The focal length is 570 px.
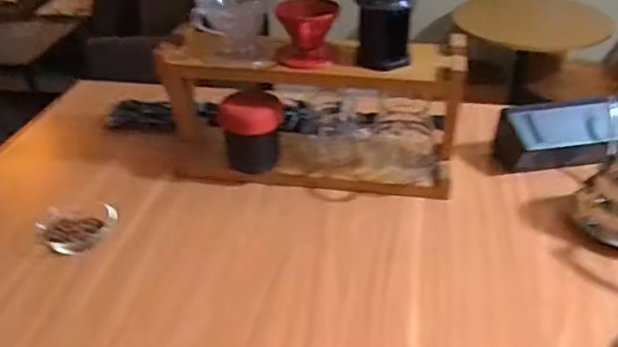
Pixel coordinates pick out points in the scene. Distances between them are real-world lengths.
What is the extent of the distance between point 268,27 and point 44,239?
0.43m

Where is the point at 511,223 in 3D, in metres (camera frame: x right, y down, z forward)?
(0.283, 0.070, 0.800)

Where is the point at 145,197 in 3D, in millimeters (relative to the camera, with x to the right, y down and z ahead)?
(-248, 37, 868)

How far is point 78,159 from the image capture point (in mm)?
980

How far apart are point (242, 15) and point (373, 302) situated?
439mm

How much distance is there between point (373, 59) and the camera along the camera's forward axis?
805mm

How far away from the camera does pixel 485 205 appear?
2.736 feet

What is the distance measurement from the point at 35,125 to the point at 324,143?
564 mm

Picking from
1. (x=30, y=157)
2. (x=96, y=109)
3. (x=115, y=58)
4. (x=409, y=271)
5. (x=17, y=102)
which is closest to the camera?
(x=409, y=271)

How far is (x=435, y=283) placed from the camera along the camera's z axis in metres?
0.72

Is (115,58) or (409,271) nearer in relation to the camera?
(409,271)

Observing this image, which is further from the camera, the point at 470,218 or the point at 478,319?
the point at 470,218

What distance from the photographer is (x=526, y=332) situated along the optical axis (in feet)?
2.13

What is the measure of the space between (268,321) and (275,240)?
137mm

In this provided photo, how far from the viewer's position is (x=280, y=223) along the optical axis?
813 mm

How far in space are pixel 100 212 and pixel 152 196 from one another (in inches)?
3.15

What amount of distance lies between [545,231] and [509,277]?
0.13m

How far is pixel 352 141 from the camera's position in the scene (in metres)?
0.92

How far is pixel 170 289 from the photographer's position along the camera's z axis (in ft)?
2.36

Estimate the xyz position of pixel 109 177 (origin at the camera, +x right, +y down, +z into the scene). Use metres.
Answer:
(-0.321, 0.006, 0.925)

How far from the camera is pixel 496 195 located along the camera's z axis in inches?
33.91

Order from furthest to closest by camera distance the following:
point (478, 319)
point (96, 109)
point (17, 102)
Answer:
point (17, 102)
point (96, 109)
point (478, 319)

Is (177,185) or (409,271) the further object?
(177,185)
